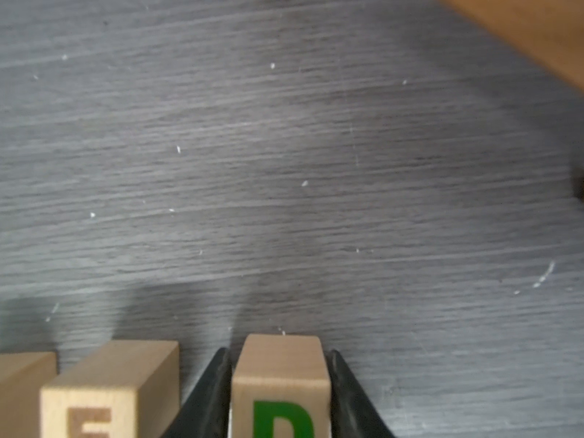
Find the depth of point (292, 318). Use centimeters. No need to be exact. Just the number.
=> 10
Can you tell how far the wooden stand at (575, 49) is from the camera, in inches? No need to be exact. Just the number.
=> 4
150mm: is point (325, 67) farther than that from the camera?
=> No
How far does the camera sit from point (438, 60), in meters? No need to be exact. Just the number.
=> 0.10
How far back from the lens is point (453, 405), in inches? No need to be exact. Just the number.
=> 4
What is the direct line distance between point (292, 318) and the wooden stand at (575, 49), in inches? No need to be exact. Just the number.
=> 6
